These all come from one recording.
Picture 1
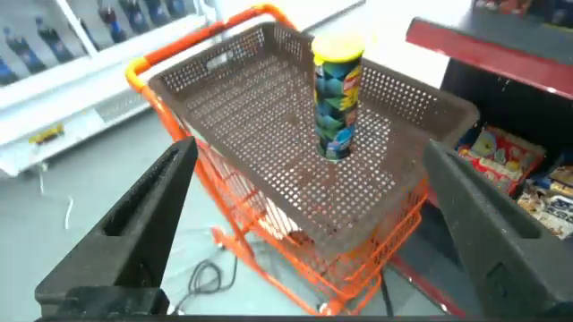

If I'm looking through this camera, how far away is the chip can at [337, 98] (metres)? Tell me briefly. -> Approximately 0.421m.
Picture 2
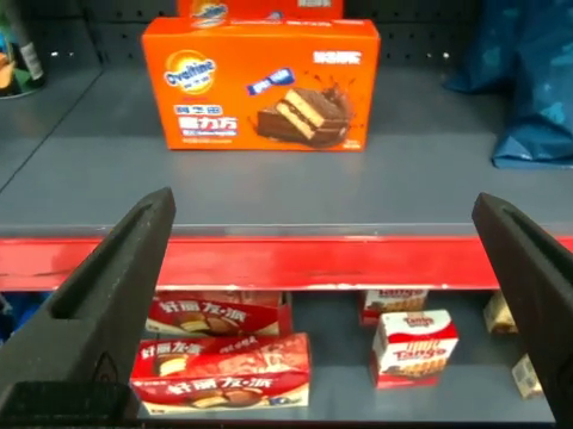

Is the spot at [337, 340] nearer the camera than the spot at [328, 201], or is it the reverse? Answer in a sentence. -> The spot at [328, 201] sits closer.
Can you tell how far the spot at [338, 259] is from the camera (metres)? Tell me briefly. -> 0.292m.
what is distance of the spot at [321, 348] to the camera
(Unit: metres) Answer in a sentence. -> Its depth is about 0.674m.
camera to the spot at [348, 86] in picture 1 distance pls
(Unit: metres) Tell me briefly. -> 0.408m or so.
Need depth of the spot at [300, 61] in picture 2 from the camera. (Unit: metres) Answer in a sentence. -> The camera is 0.325m from the spot at [300, 61] in picture 2.
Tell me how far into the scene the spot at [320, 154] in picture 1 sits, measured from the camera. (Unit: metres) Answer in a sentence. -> The camera is 0.532m from the spot at [320, 154] in picture 1.
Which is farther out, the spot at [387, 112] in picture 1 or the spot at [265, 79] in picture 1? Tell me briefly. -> Looks like the spot at [265, 79] in picture 1.
